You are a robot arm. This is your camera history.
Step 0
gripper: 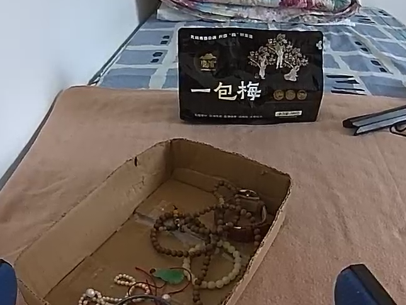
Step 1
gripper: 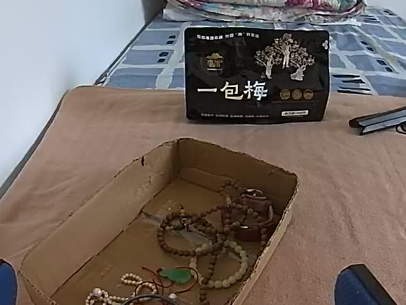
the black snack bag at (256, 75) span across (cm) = 15.6
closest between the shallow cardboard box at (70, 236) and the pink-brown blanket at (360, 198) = shallow cardboard box
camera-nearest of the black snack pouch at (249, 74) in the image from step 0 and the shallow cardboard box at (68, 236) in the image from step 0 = shallow cardboard box
